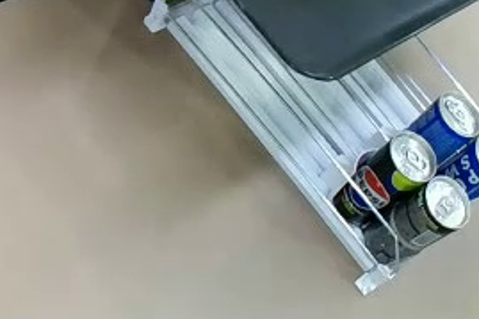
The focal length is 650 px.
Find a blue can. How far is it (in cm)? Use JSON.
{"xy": [447, 125], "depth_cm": 58.1}
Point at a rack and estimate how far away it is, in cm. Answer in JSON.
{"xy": [316, 125], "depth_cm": 70.1}
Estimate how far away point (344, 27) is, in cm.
52.2
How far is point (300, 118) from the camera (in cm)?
69.8
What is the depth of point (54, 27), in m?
0.649
